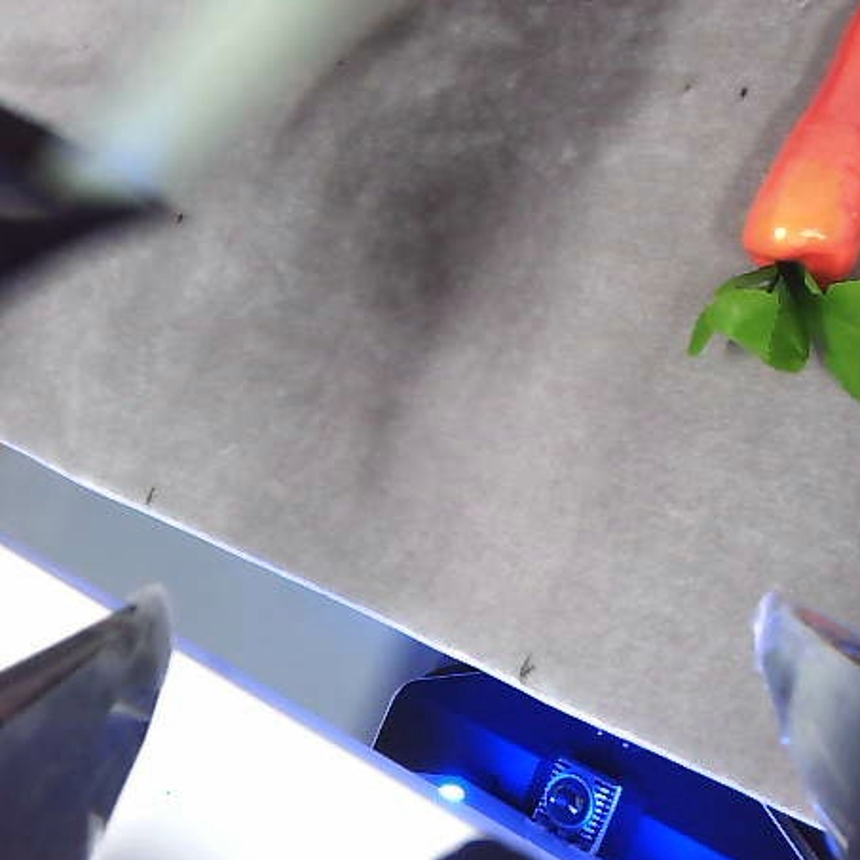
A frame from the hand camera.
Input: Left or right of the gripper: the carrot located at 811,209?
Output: Right
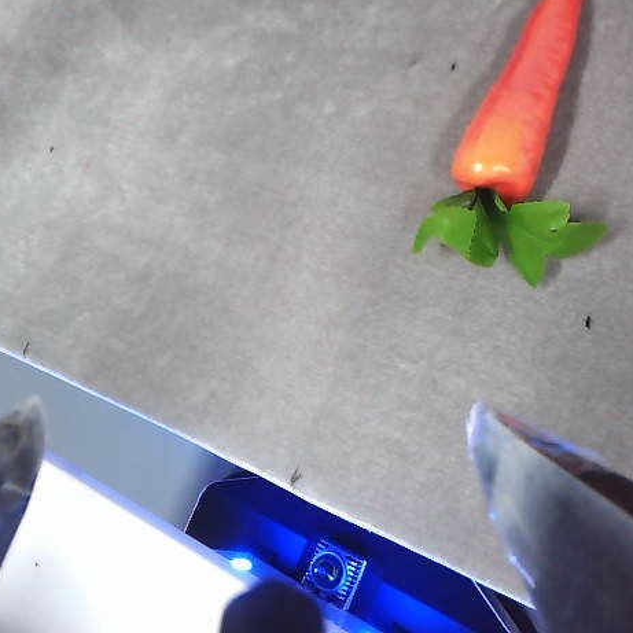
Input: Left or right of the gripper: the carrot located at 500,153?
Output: Right
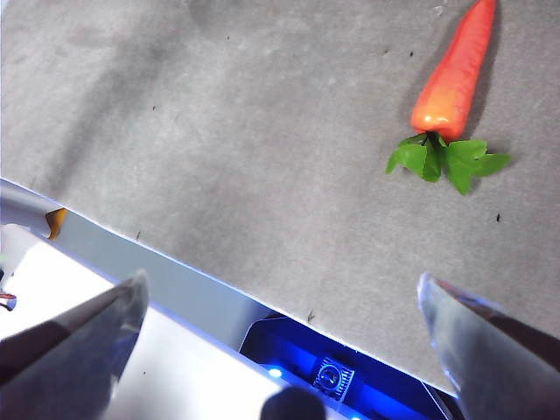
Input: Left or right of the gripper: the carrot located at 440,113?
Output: Right
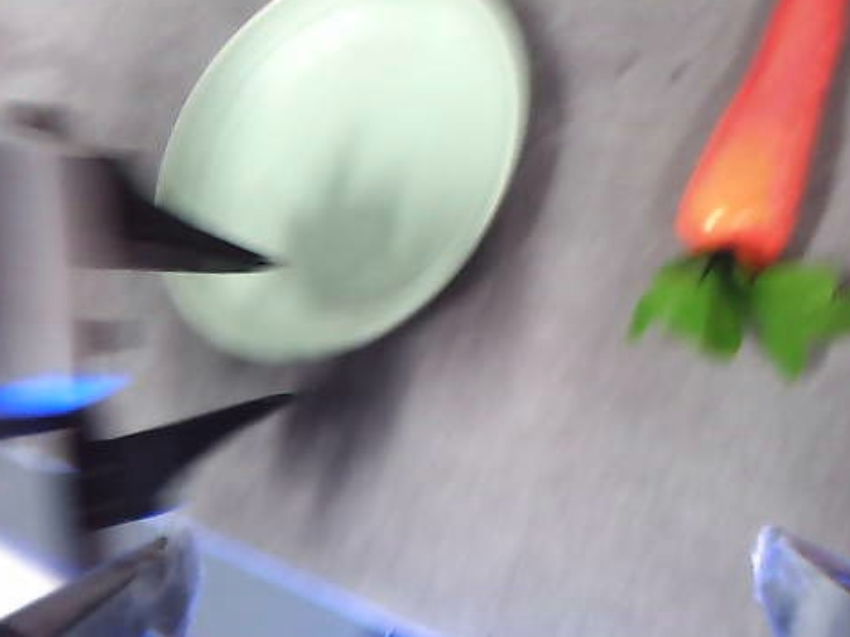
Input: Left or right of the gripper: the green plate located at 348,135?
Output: Left
